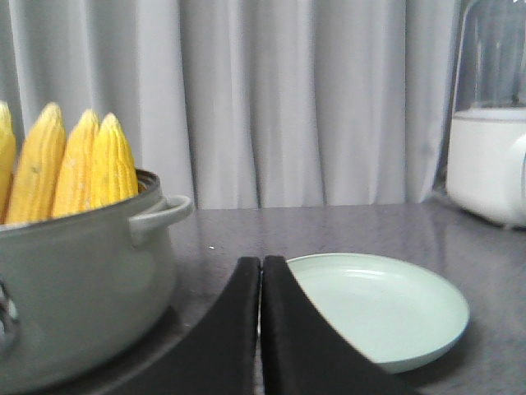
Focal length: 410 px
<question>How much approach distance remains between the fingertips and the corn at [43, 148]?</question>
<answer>Roughly 33.0 centimeters.</answer>
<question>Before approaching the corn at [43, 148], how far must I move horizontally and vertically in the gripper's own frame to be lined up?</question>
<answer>The sideways and vertical offset from the gripper's axis to the corn at [43, 148] is 23.2 centimeters to the left and 5.2 centimeters down.</answer>
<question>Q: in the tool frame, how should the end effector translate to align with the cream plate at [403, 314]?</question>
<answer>Shift it 13.0 centimeters to the right and 17.6 centimeters down.</answer>
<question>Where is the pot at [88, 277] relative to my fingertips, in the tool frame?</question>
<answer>The fingertips will meet the pot at [88, 277] after a gripper-frame move of 12.7 centimeters to the left, 10.2 centimeters down and 16.0 centimeters forward.</answer>
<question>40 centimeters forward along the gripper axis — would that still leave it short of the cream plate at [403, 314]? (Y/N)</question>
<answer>N.</answer>
